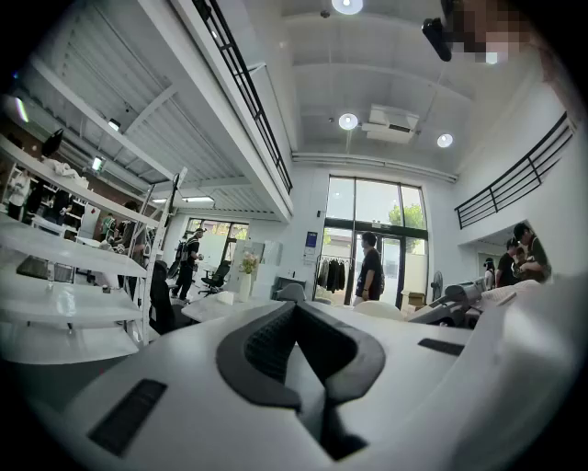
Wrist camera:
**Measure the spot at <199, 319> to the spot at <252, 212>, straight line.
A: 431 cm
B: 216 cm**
A

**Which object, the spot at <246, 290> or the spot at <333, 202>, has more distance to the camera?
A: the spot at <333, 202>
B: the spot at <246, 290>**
A

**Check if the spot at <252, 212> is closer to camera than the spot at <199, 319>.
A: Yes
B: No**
B

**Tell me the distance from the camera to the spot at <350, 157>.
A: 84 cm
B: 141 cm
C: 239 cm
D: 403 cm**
D

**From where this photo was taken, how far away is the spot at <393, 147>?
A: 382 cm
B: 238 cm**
A

